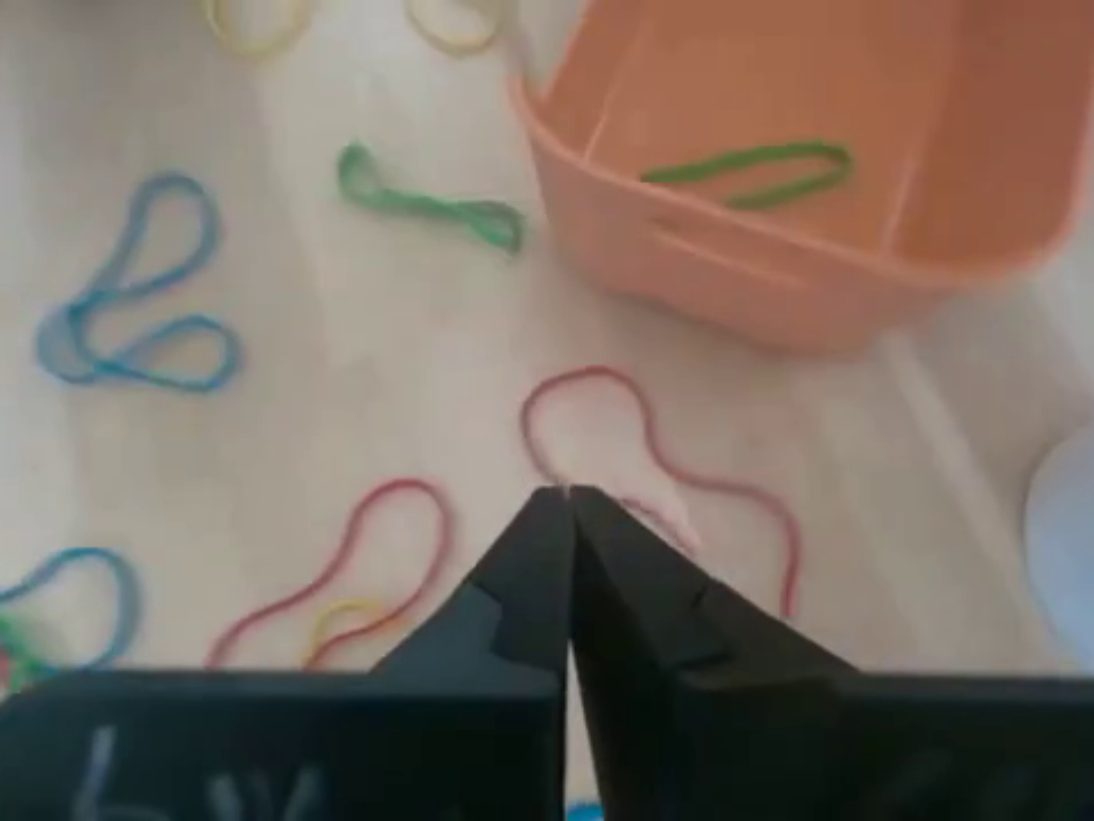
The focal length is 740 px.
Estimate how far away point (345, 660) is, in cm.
22.5
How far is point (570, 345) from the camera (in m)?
0.255
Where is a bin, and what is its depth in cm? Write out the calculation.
Pixel: (769, 252)
Edges: (539, 177), (1081, 177)
Size in pixels = 1081 - 539 = 542 px
Actual size ≈ 13.2 cm
Distance from the camera = focal length · actual size / size in pixels = 740 · 13.2 / 542 = 18.0 cm
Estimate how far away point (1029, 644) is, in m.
0.217
